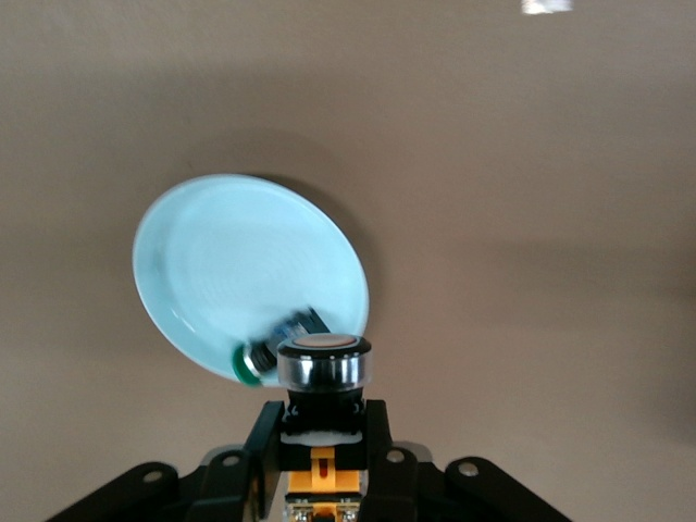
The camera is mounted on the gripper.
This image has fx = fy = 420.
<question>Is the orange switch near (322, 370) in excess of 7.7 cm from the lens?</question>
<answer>Yes</answer>
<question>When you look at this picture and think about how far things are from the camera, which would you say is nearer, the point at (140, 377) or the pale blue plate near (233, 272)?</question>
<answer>pale blue plate near (233, 272)</answer>
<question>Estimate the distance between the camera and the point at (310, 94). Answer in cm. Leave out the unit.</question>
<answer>27.4</answer>
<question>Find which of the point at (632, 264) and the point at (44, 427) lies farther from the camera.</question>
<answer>point at (44, 427)</answer>
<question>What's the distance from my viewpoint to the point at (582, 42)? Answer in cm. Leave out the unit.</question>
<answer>24.2</answer>
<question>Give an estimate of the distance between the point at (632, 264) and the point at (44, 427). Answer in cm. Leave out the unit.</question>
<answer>60.0</answer>
